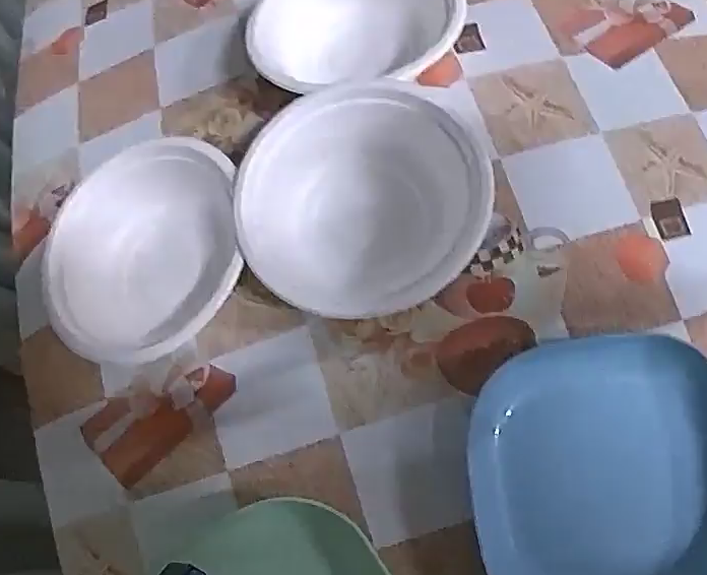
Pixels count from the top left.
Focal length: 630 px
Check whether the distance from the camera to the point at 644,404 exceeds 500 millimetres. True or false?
False
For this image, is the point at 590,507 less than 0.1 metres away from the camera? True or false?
False
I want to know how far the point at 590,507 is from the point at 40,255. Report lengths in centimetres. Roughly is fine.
35
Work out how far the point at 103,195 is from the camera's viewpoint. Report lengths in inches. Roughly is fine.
14
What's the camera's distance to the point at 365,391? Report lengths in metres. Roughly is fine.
0.31
